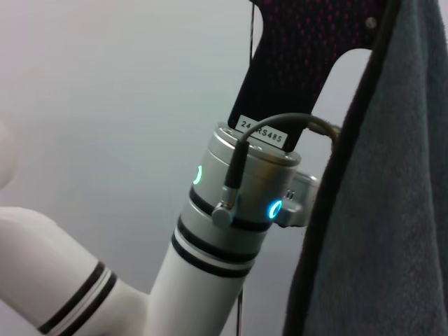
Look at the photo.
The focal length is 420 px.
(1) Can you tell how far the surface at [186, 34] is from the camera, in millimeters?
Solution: 570 millimetres
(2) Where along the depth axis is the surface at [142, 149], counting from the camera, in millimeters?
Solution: 579 millimetres
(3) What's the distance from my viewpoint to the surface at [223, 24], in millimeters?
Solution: 568 millimetres
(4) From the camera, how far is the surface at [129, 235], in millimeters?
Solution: 585 millimetres
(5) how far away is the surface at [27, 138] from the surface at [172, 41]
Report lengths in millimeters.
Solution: 239 millimetres
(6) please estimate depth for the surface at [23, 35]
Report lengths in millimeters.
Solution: 580 millimetres
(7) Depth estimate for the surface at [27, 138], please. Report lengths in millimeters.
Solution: 583 millimetres
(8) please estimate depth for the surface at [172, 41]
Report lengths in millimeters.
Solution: 571 millimetres
